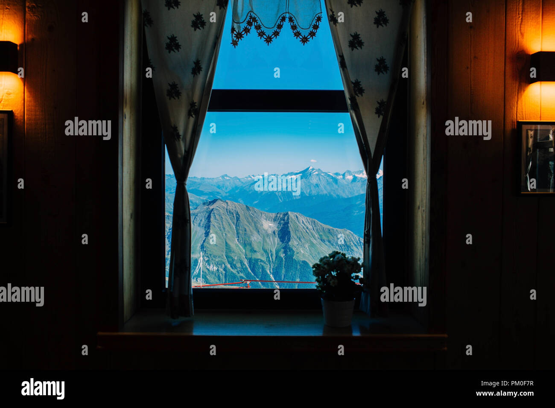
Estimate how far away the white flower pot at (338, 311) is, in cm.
173.4
